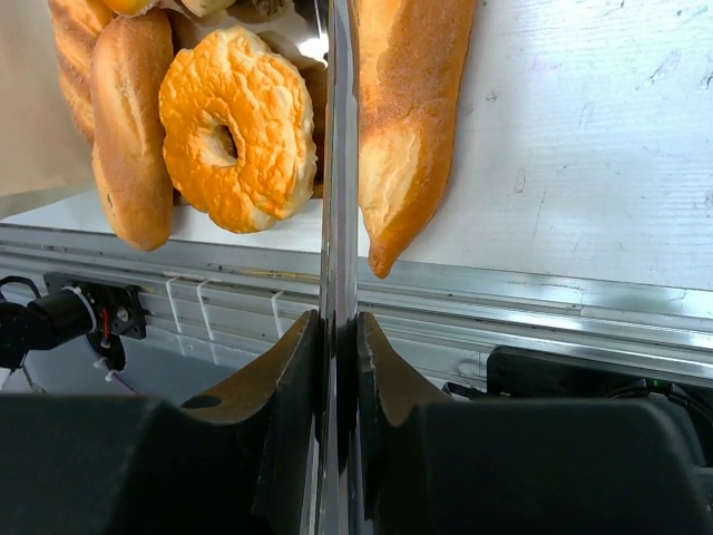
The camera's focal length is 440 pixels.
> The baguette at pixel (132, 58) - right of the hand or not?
No.
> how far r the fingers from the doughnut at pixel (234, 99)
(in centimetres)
About 20.4cm.
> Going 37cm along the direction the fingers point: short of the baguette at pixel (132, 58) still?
No.
